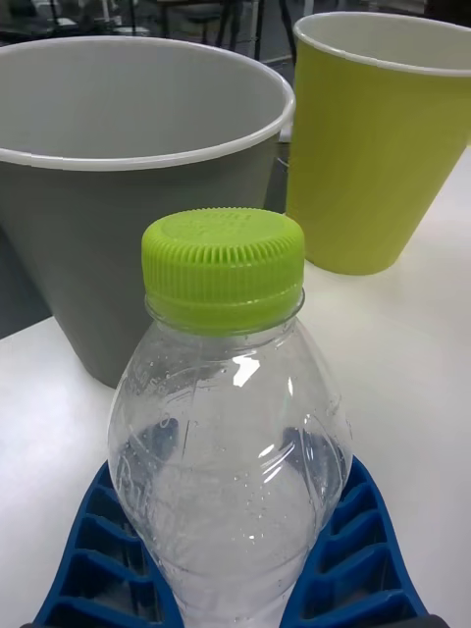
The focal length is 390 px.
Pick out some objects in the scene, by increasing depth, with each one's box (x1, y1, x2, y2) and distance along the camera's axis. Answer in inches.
1. yellow-green cup: [287, 12, 471, 275]; 12.8 in
2. gray cup: [0, 37, 294, 387]; 13.1 in

